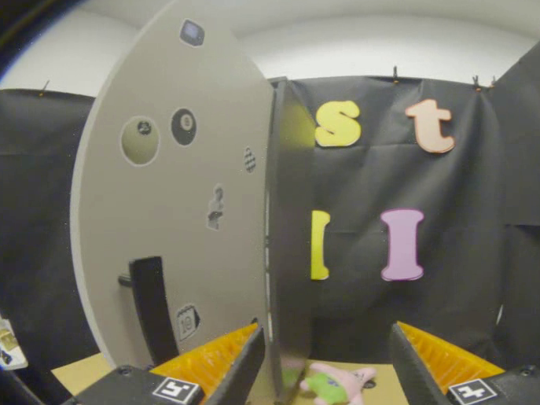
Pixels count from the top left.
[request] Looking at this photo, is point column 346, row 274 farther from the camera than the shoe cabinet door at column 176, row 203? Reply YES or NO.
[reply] YES
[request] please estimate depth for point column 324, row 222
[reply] 997 millimeters or so.
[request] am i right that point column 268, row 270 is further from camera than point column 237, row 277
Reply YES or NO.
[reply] YES
